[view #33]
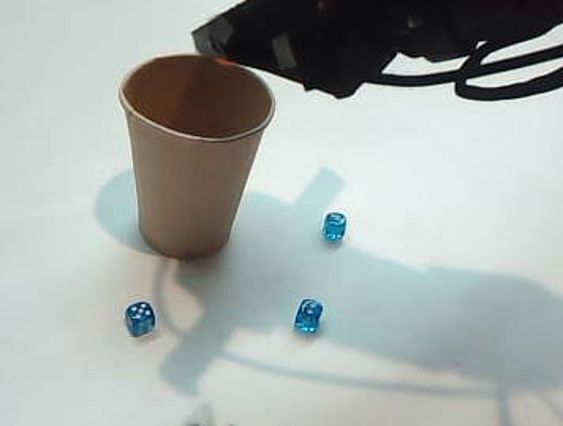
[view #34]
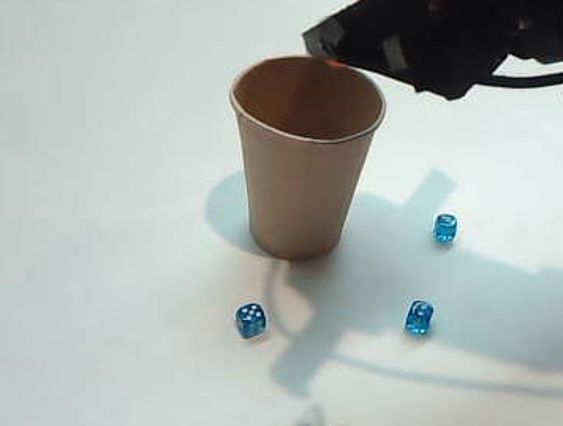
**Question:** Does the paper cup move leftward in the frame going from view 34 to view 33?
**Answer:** Yes.

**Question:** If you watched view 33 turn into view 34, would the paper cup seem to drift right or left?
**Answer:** Right.

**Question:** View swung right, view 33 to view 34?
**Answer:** No.

